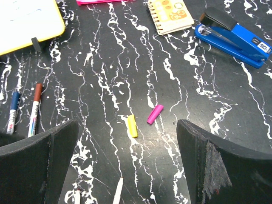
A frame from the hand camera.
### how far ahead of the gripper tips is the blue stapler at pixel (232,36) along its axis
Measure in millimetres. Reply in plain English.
208 mm more.

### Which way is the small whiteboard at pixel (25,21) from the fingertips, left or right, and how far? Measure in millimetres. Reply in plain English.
That's 241 mm left.

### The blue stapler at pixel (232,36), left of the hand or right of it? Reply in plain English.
Looks like right.

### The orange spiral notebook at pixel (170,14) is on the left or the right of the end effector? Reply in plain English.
I'd say right.

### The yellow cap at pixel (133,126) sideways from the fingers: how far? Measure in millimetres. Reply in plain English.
Maybe 4 mm right.

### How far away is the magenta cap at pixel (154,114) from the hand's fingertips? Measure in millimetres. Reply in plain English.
Roughly 169 mm.

